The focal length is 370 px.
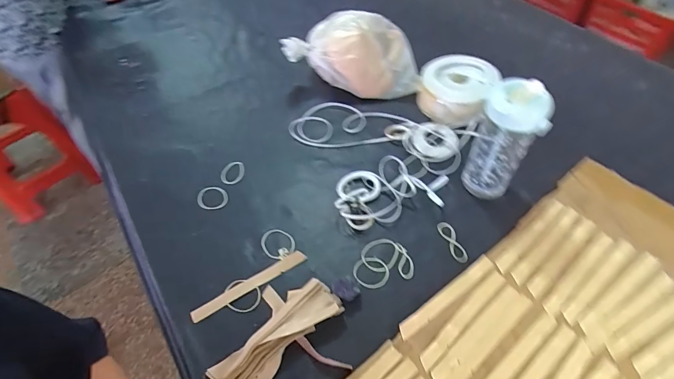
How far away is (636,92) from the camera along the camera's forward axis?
2.770 feet

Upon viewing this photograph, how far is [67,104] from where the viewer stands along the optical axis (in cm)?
119.9

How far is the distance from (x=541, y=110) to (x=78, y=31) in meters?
1.171

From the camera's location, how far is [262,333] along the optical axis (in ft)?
1.708

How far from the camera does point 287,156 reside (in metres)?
0.743

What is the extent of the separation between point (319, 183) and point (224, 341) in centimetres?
31.3

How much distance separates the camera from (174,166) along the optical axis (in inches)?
29.07

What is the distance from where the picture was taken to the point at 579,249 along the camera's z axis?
601 millimetres

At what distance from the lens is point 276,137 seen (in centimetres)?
79.1

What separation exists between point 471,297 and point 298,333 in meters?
0.260

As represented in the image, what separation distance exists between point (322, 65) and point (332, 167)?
26.0cm

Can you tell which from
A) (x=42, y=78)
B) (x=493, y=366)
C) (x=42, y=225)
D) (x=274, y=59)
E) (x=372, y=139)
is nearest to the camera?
(x=493, y=366)

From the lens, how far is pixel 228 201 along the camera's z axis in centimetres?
69.4

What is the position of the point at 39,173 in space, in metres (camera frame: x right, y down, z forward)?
(-1.235, -0.067, 1.537)

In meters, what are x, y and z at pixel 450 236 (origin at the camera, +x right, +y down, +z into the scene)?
(0.196, 0.081, 0.633)

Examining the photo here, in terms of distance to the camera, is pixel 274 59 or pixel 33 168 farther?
pixel 33 168

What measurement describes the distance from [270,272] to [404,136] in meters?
0.387

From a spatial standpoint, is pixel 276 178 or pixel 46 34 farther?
pixel 46 34

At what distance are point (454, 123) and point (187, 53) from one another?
715 mm

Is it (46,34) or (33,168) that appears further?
(33,168)

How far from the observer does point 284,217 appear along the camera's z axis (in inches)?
26.34

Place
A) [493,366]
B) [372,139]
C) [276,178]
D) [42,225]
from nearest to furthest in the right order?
1. [493,366]
2. [276,178]
3. [372,139]
4. [42,225]

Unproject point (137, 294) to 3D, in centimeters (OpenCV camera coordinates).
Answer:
(-72.1, 38.0, 133.3)
